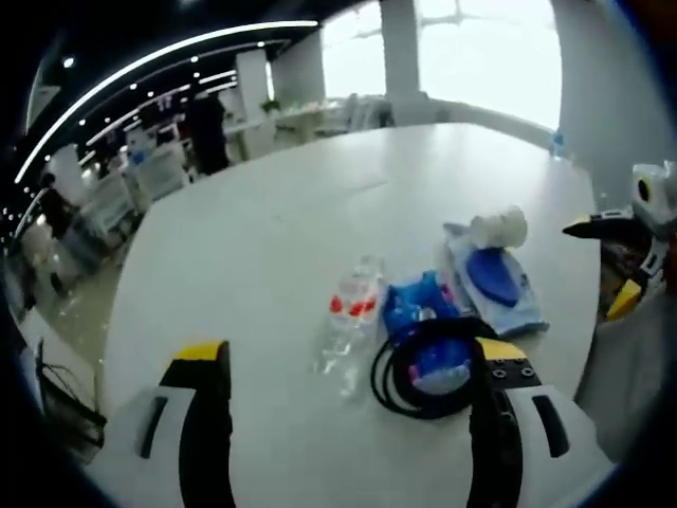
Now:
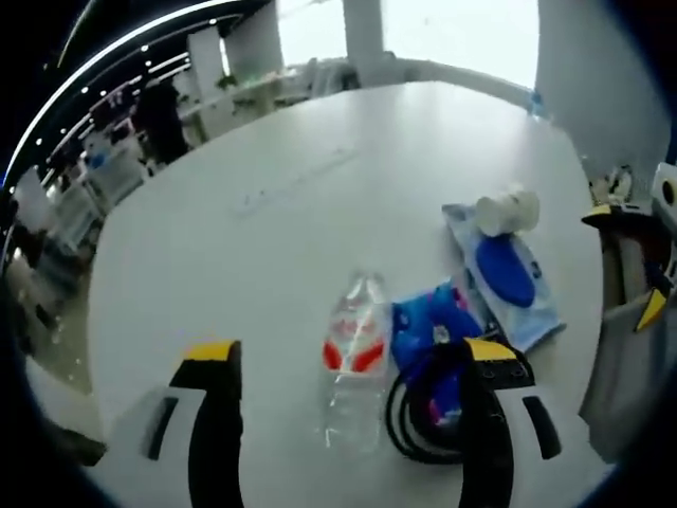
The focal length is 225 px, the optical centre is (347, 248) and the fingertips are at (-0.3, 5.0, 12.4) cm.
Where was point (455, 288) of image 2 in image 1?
[444, 283]
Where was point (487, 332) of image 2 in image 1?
[465, 314]
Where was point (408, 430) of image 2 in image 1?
[389, 387]
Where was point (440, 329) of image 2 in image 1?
[427, 310]
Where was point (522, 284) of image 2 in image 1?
[507, 288]
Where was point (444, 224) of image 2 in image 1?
[445, 239]
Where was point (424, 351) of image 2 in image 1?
[411, 325]
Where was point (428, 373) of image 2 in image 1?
[413, 343]
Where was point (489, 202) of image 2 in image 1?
[480, 220]
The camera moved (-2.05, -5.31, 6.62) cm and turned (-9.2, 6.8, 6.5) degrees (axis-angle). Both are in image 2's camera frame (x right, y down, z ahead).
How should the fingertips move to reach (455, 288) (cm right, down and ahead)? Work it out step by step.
In image 1: (444, 283)
Lens distortion: small
Without the rotation = (444, 283) rotated by (9.2, -6.8, -6.5) degrees = (414, 237)
Parallax in y = 237 − 288 = -51 px
Pixels from centre = 237 − 248 = -11 px
Depth = (focal length × move down − pixels from centre × move ahead) / parallax = (225 × (-5.31) − (-11) × 6.62) / (-51) = (-1194.75 − (-72.82)) / (-51) = -1121.93 / (-51) = 22.0 cm
Right of the camera ≈ 11.6 cm
Down from the camera ≈ 4.3 cm
From the fingertips = (right, down, depth) − fingertips = (11.6, 4.3, 22.0) − (-0.3, 5.0, 12.4) = (11.9, -0.7, 9.6) cm
Between the fingers? no
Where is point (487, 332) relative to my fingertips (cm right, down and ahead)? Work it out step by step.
In image 1: (465, 314)
Lens distortion: too large to triangulate
Depth by eye ≈ 16.4 cm
Right of the camera ≈ 12.5 cm
Down from the camera ≈ 7.6 cm
From the fingertips = (right, down, depth) − fingertips = (12.5, 7.6, 16.4) − (-0.3, 5.0, 12.4) = (12.8, 2.6, 4.0) cm
Between the fingers? no
